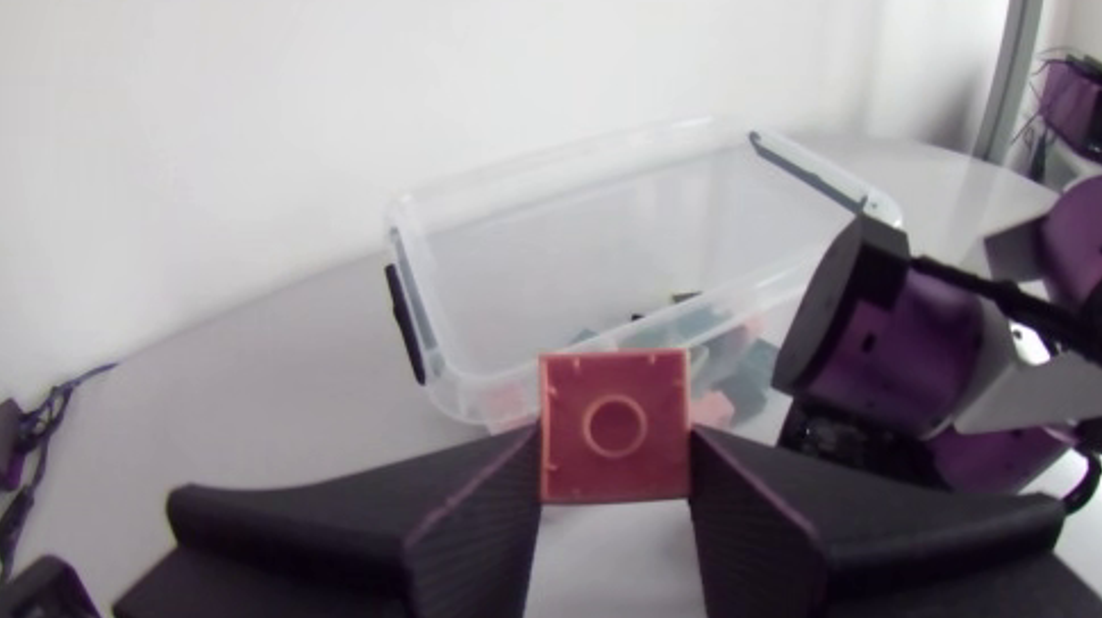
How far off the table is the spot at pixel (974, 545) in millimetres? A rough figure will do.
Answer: 280 mm
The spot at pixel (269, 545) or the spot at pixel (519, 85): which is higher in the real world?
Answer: the spot at pixel (269, 545)
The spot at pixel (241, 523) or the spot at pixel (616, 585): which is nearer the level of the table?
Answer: the spot at pixel (616, 585)
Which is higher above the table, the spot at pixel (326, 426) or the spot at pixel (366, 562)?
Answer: the spot at pixel (366, 562)
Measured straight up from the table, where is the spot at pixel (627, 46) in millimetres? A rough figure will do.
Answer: 179 mm
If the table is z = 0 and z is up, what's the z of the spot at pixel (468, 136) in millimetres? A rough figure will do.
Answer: 105 mm
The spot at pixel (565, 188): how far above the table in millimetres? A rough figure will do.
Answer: 152 mm
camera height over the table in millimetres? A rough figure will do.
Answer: 323 mm
